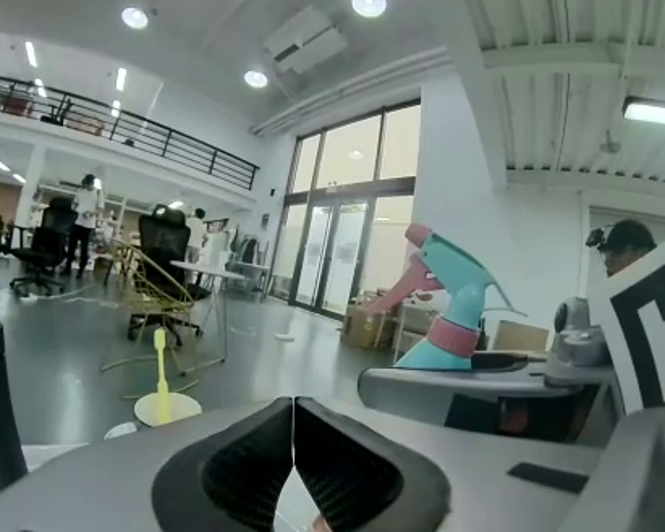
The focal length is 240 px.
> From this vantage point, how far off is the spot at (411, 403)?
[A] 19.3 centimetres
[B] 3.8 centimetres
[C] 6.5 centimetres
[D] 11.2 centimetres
D
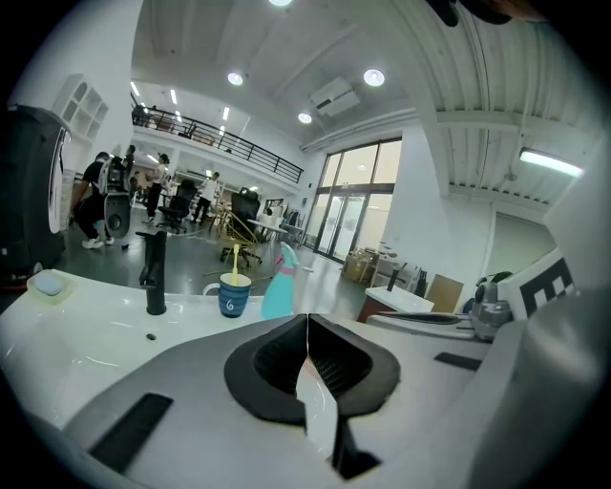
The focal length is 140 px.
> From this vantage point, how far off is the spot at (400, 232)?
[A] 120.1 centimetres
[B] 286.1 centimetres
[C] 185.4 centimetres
B
